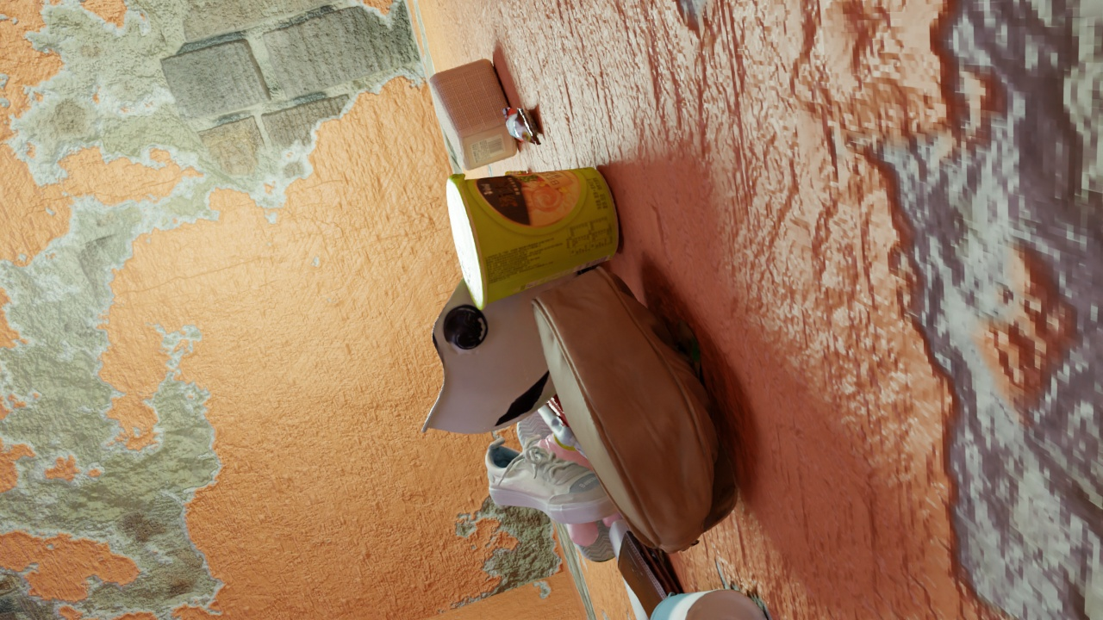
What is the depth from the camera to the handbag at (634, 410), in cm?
55.7
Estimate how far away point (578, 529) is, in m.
1.06
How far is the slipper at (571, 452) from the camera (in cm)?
116.6
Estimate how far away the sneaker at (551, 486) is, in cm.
99.2
